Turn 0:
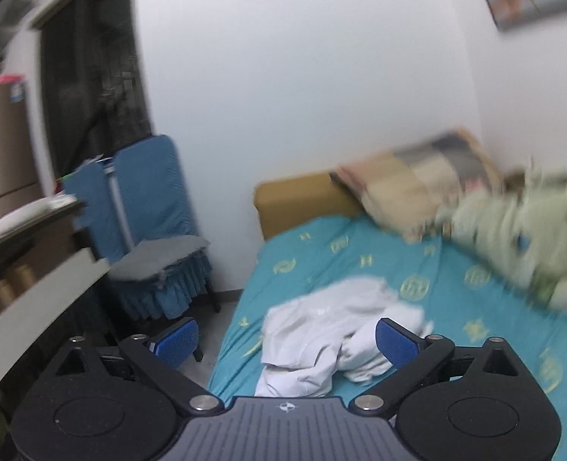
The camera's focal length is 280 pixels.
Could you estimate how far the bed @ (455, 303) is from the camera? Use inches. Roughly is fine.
Approximately 20 in.
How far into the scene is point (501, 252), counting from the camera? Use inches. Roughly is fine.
Approximately 19 in.
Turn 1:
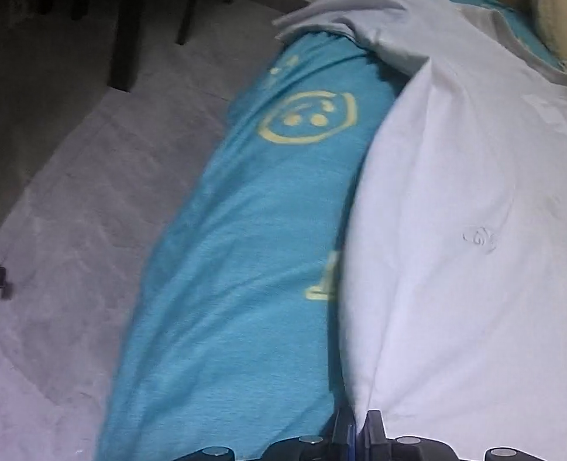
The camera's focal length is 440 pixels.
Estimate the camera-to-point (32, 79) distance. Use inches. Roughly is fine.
Approximately 32 in.
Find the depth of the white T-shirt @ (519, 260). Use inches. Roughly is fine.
Approximately 9 in.
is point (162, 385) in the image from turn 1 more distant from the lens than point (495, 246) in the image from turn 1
No.
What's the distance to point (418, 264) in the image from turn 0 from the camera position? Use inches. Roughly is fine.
Approximately 26 in.
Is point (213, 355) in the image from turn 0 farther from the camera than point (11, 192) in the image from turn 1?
Yes.
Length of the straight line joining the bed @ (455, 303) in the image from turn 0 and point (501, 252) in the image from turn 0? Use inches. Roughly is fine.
Approximately 6 in.
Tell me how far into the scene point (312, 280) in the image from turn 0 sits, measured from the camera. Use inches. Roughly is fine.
Approximately 28 in.
